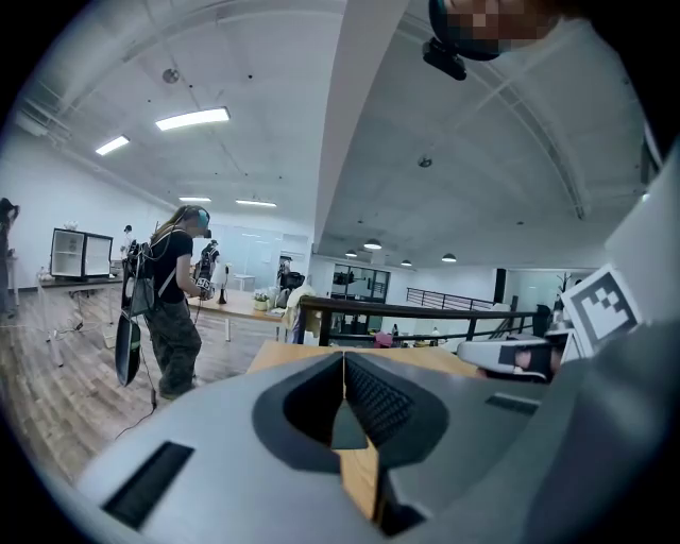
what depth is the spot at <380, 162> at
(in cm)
~276.2 centimeters.

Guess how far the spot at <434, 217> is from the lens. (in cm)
~431.2 centimeters.

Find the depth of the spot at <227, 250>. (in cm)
~467.0 centimeters.

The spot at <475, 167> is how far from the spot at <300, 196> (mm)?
~4710 millimeters.

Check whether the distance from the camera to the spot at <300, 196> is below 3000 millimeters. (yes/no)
No.

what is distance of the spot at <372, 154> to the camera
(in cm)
~261.3 centimeters.

